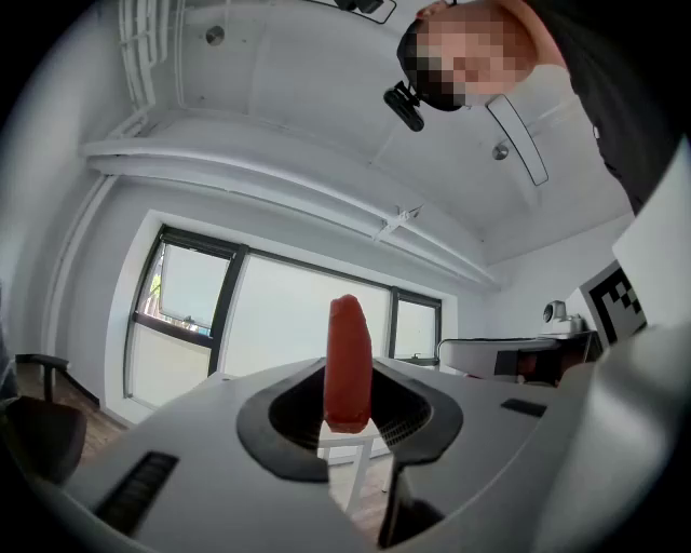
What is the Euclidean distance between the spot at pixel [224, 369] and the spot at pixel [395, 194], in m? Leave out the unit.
2.464
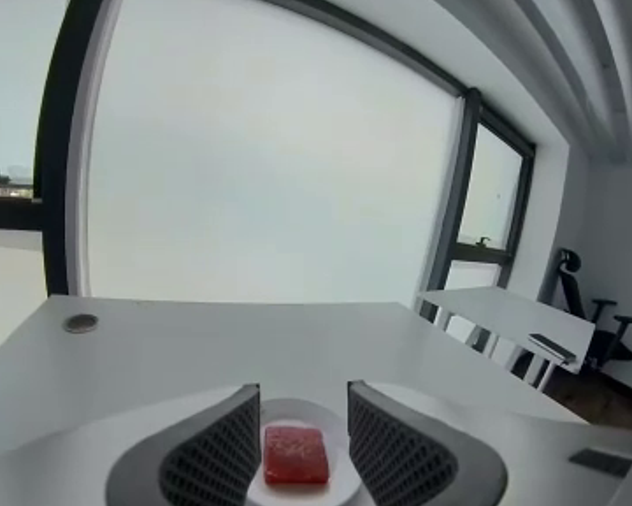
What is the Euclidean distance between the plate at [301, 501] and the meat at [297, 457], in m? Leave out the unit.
0.040
